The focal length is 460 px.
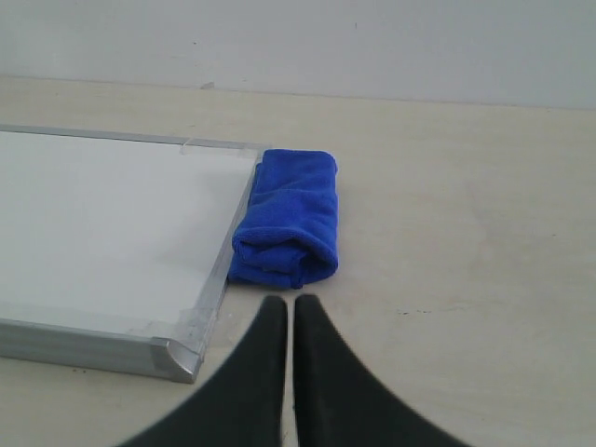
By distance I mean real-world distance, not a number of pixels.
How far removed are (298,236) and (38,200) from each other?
0.904ft

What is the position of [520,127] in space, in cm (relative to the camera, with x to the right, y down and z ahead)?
(28.5, -9.9, 59.1)

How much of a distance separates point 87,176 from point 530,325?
0.436m

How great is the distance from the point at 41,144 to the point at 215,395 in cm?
56.4

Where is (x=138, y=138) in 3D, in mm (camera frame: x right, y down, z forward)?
(-193, -81, 560)

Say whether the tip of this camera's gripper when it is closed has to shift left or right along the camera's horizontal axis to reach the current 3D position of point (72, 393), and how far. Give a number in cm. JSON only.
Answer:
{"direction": "left", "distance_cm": 14.1}

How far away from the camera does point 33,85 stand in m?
0.703

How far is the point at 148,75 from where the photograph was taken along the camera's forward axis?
0.697 metres

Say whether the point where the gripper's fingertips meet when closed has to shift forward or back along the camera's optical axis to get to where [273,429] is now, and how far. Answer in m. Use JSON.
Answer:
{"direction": "back", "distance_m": 0.056}

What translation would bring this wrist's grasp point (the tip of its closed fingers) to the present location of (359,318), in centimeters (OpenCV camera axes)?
(4.7, 5.2, 21.8)

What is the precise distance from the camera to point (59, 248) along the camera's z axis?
0.398m

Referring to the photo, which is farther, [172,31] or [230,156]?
[172,31]

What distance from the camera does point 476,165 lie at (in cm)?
51.6

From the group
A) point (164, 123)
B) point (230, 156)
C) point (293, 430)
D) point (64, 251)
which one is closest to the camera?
point (293, 430)

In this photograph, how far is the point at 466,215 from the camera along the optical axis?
44.0cm

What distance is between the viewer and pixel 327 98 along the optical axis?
2.197ft

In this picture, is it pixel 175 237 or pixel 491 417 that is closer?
pixel 491 417

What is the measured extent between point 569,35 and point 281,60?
36.7 centimetres

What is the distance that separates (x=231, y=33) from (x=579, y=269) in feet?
1.655

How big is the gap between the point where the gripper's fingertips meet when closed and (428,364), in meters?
0.220

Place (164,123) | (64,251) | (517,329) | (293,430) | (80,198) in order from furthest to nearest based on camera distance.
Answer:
(164,123), (80,198), (64,251), (517,329), (293,430)

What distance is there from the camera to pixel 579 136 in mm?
571

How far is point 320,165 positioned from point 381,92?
269 millimetres

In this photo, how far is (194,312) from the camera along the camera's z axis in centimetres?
33.6

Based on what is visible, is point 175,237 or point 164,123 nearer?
point 175,237

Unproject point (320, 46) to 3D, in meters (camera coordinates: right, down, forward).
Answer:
(0.033, -0.217, 0.629)

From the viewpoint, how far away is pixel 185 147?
1.779 feet
